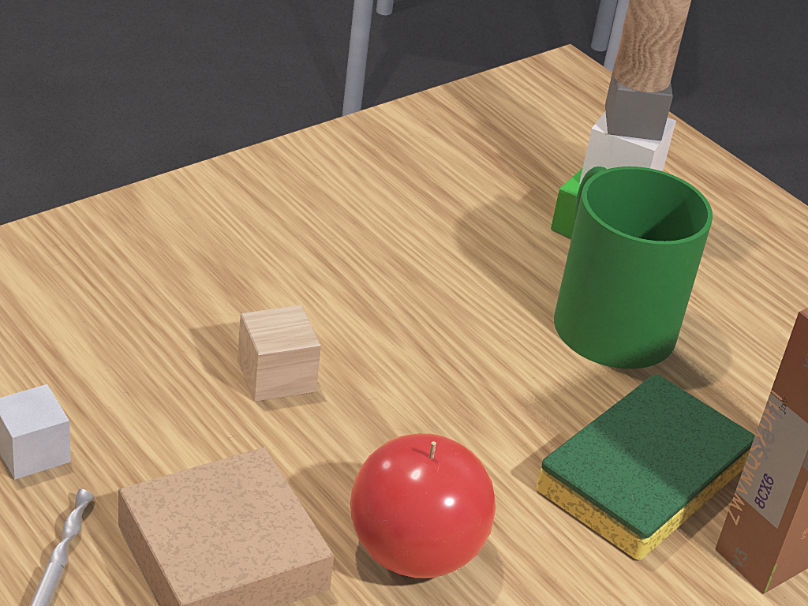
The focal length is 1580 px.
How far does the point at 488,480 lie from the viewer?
81.8cm

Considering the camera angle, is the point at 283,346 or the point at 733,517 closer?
the point at 733,517

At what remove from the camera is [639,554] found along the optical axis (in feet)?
2.81

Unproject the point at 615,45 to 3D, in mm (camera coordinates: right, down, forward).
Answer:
(310, -376, 2308)

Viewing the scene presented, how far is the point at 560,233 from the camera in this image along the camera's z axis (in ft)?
3.57

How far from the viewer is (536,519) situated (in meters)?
0.88

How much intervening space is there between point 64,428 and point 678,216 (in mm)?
400

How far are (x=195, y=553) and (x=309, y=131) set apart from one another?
1.444 feet

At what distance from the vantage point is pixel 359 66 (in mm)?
2387

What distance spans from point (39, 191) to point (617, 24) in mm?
863

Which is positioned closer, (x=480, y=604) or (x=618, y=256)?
(x=480, y=604)

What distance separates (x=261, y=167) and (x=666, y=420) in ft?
1.17

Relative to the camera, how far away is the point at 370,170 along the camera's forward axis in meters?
1.12

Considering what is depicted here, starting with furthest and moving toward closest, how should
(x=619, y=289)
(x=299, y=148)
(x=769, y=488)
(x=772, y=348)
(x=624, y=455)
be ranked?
(x=299, y=148) → (x=772, y=348) → (x=619, y=289) → (x=624, y=455) → (x=769, y=488)

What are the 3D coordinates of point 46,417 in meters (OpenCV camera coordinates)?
(-0.192, 0.061, 0.850)

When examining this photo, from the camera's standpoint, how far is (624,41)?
1.01m

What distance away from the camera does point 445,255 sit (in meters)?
1.05

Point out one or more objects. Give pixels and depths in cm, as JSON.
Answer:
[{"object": "cube", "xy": [33, 432], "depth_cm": 84.1}, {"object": "block", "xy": [278, 353], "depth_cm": 90.5}]
